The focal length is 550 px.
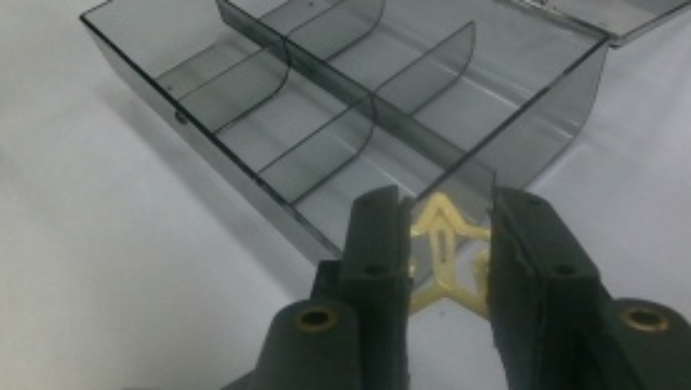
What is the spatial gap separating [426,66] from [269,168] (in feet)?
0.25

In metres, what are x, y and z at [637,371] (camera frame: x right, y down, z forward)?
(0.031, 0.019, 0.055)

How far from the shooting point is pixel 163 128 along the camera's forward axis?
258 mm

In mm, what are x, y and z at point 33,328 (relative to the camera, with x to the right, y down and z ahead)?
(-109, 47, 201)

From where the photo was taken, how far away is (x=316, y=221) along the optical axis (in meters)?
0.21

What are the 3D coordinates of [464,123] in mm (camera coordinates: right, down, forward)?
(49, -29, 221)

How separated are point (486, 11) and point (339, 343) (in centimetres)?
18.9

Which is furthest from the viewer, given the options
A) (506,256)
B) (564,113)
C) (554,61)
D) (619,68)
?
(619,68)

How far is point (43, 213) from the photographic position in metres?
0.24

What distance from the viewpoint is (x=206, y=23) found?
0.28 metres

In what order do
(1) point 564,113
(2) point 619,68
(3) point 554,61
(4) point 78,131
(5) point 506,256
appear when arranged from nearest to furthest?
(5) point 506,256 → (1) point 564,113 → (3) point 554,61 → (2) point 619,68 → (4) point 78,131

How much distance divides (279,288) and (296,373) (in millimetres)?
133

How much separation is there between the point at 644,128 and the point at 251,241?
0.16m

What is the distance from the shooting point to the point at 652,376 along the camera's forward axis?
5.4 centimetres

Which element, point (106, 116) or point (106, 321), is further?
point (106, 116)

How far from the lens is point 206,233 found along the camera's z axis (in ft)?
0.70

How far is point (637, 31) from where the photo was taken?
0.637 ft

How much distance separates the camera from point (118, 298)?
0.660ft

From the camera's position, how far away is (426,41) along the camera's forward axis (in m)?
0.26

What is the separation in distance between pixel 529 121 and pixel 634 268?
0.06 meters

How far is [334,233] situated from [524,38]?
108 millimetres

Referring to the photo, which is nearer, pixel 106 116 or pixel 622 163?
pixel 622 163

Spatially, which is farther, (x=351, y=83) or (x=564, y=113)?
(x=351, y=83)
